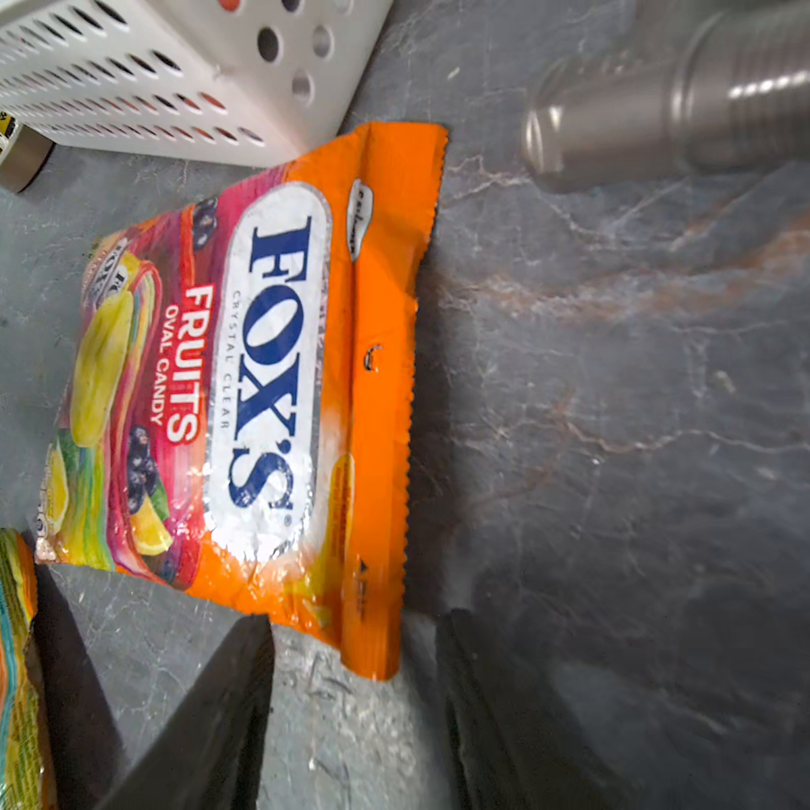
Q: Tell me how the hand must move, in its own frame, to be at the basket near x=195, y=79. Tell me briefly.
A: It's 1.9 in left, 4.1 in up and 3.8 in forward.
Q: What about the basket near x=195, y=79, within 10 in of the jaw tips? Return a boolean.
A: True
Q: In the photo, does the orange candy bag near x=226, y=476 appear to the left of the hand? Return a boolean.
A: True
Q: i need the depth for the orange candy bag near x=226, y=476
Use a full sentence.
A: The distance from the camera to the orange candy bag near x=226, y=476 is 4.9 in.
